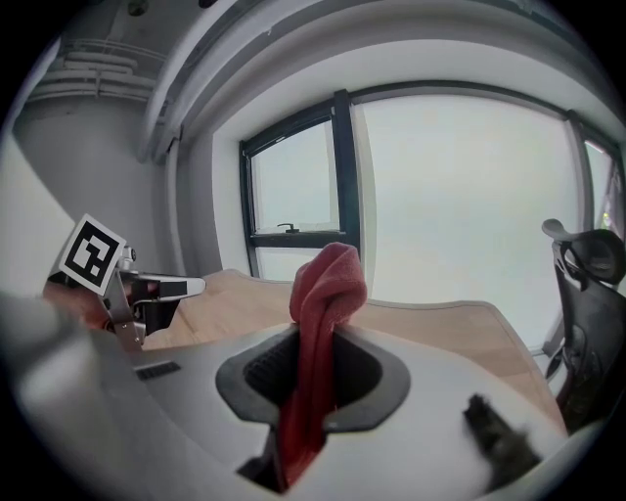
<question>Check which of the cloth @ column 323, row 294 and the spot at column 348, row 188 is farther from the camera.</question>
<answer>the spot at column 348, row 188</answer>
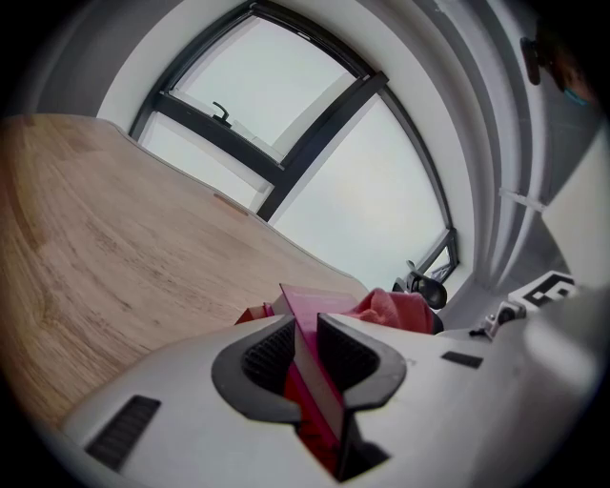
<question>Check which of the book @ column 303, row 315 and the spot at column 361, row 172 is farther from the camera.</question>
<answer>the spot at column 361, row 172</answer>
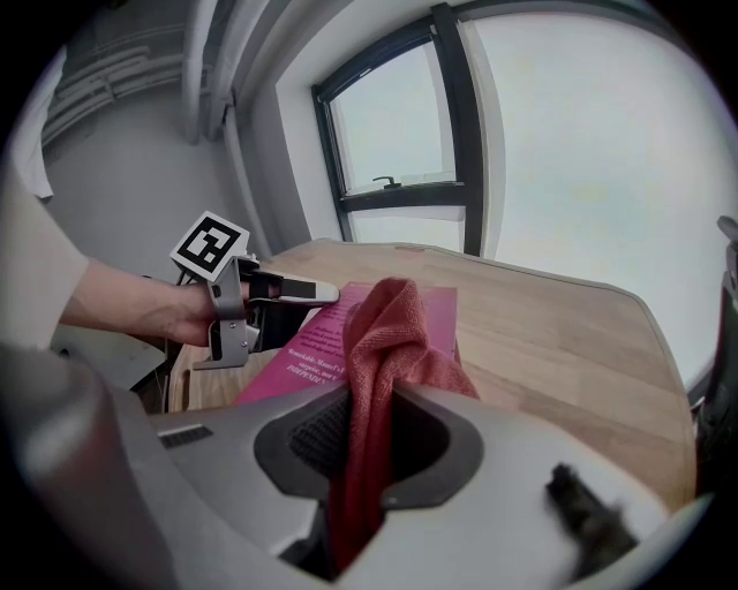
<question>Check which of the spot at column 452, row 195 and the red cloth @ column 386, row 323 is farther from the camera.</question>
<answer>the spot at column 452, row 195</answer>
